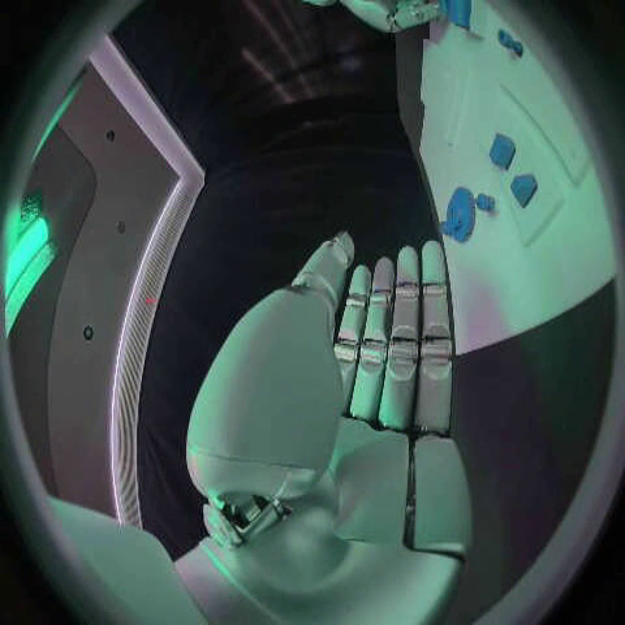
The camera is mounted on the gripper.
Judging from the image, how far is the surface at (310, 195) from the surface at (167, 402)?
126.0 centimetres.

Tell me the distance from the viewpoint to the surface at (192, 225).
111.5 centimetres.

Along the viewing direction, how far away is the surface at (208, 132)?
98.2 centimetres.

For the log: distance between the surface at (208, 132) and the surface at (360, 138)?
120.3 centimetres.

